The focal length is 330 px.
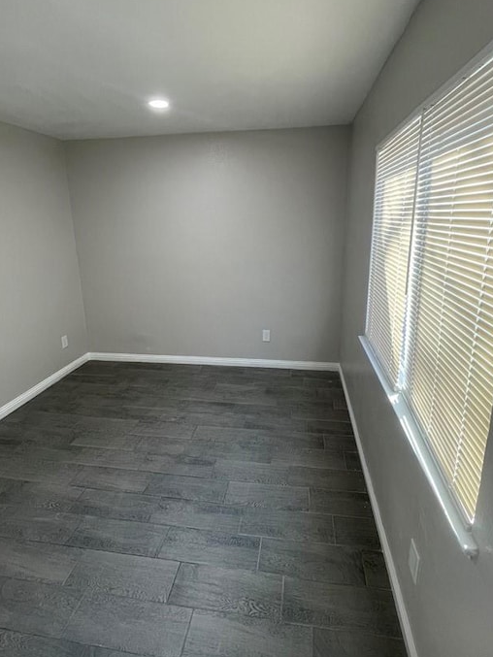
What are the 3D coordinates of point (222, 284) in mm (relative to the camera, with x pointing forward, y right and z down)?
(3578, -257, -499)

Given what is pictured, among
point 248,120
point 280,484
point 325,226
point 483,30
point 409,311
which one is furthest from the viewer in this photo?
point 325,226

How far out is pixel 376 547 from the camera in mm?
1743

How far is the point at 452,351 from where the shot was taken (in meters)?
0.99

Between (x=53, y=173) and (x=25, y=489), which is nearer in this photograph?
(x=25, y=489)

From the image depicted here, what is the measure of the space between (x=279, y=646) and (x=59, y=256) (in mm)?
3613

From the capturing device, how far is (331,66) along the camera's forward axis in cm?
169

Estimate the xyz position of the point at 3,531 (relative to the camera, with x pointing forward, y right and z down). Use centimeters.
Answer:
(192, -132, 109)

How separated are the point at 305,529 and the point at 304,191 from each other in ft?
9.11

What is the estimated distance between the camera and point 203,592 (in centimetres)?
158

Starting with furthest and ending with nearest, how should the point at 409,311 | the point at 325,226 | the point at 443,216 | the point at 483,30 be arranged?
the point at 325,226, the point at 409,311, the point at 443,216, the point at 483,30

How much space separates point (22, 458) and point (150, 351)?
1.72m

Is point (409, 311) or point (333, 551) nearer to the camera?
point (409, 311)

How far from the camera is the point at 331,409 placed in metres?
2.95

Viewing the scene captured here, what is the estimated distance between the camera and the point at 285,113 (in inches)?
99.1

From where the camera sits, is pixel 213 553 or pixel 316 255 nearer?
pixel 213 553

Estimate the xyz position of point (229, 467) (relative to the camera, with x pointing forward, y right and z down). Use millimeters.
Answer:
(2314, -111, 921)

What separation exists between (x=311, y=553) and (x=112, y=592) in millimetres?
933

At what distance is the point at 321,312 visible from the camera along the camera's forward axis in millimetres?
3498

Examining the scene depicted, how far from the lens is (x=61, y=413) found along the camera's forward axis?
3009mm

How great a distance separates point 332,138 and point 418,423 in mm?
2768

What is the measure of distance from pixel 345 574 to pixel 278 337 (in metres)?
2.30

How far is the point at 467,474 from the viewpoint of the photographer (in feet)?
3.00
